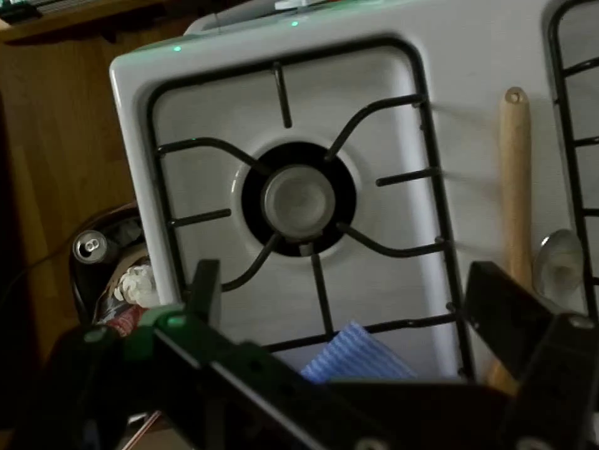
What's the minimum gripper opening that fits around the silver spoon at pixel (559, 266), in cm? 4.2 centimetres.
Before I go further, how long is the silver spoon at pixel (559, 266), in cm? 6.2 centimetres.
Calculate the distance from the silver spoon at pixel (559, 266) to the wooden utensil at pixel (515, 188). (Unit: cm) 7.4 centimetres.
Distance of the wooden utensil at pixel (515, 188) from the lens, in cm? 36.6 centimetres.
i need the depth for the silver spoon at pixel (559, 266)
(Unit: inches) 14.6 inches.
